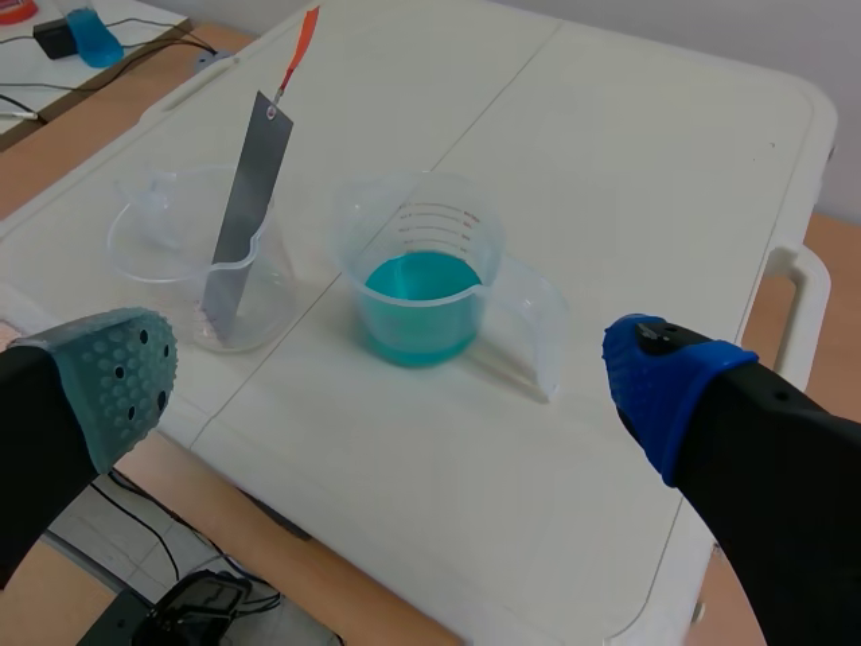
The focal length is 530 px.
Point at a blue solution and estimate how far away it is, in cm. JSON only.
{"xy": [100, 47], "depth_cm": 90.8}
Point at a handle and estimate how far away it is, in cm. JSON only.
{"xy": [521, 290], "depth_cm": 27.5}
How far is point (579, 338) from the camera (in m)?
0.340
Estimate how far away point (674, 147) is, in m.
0.438
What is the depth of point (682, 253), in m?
0.376
